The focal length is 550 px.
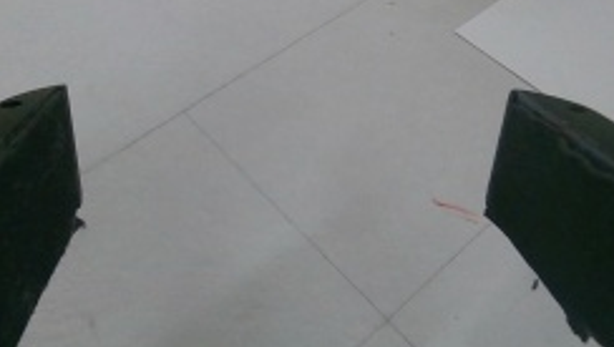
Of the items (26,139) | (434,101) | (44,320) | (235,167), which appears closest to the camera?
(26,139)

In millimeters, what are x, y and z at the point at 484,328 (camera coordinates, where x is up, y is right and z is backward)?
(-41, 46, -149)

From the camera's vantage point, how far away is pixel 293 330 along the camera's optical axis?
14.4 cm

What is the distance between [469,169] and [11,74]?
0.16 m

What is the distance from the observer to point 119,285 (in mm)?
146

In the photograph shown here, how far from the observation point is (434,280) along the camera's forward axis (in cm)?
15.5

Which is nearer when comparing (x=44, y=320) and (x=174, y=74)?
(x=44, y=320)

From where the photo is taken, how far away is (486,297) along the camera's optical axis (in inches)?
6.06

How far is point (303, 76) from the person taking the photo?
0.19 meters

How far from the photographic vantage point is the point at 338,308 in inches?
5.84

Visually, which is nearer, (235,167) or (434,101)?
(235,167)

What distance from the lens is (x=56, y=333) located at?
137mm

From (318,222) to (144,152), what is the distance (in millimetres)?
59

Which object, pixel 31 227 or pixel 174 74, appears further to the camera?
pixel 174 74

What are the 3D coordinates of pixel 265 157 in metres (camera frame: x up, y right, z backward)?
(0.005, -0.014, -0.173)

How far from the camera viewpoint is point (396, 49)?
20.3cm

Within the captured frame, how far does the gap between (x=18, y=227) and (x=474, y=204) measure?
131 millimetres

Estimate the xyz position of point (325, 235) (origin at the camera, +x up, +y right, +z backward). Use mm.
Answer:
(-18, 5, -160)

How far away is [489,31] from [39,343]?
184mm

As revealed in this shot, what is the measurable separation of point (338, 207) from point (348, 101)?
0.136ft

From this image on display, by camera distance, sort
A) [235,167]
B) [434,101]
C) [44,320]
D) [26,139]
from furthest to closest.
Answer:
1. [434,101]
2. [235,167]
3. [44,320]
4. [26,139]

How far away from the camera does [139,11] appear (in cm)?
20.4

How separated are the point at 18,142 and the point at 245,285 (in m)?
0.08
